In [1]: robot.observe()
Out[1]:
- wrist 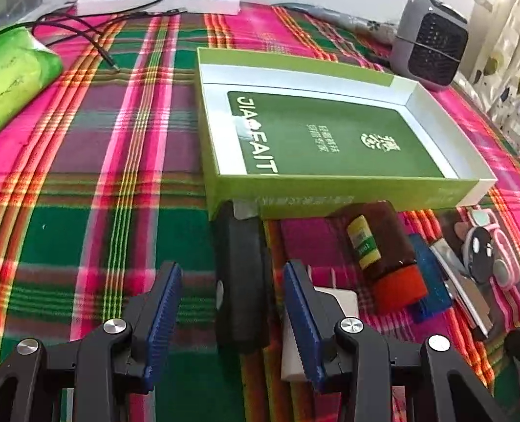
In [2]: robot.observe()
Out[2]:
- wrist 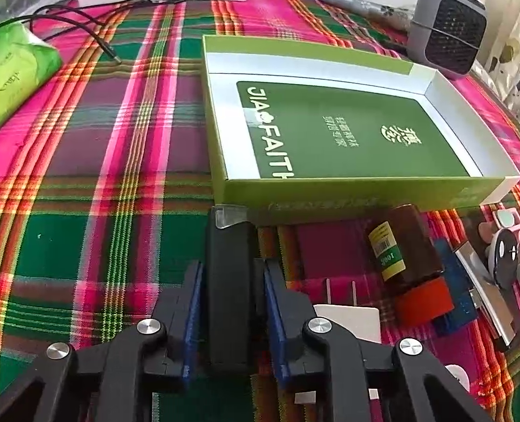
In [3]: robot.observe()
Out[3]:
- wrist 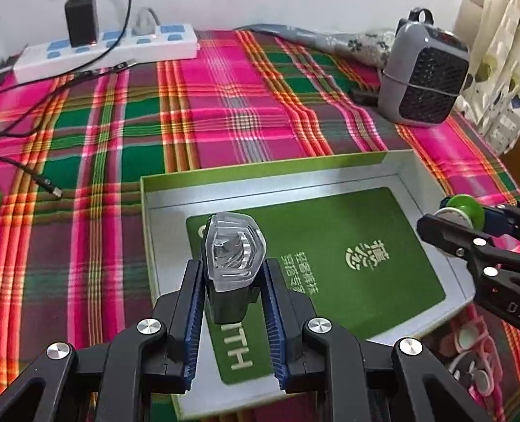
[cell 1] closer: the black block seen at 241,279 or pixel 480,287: The black block seen at 241,279
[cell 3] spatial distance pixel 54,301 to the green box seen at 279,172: 181 millimeters
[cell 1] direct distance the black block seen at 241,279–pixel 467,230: 191 millimeters
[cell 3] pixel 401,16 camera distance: 476 millimeters
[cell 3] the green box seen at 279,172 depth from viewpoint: 218 millimeters
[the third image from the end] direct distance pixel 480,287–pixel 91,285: 241 millimeters
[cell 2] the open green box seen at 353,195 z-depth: 140 millimeters
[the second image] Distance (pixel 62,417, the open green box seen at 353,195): 139 millimeters
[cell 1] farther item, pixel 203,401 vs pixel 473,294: Pixel 473,294
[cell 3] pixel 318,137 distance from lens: 294 millimeters
